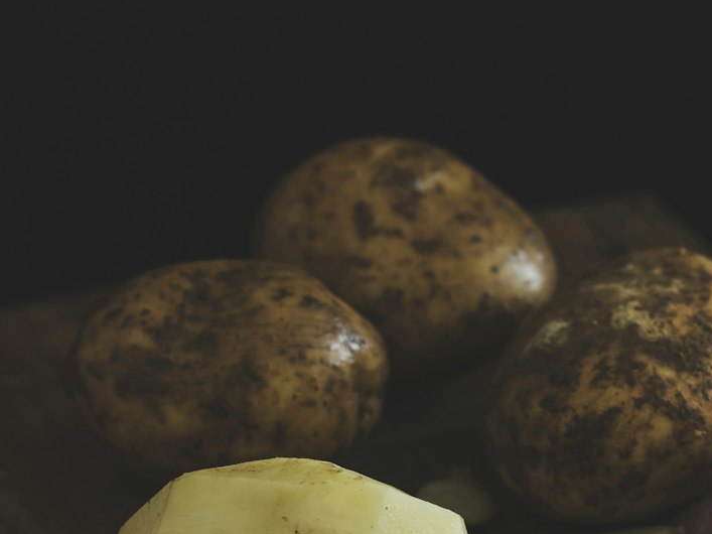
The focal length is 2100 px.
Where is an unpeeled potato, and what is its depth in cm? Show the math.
Location: (229, 366)
Edge pixels: (75, 363), (386, 366)
Span in the image = sqrt((386 - 75)^2 + (366 - 363)^2) = 311 px
Physical span ≈ 7.8 cm
Depth = focal length * physical span / span in the image = 2100 * 7.8 / 311 = 52.7 cm
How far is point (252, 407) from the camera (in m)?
0.520
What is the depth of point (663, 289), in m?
0.539
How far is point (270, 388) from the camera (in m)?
0.520
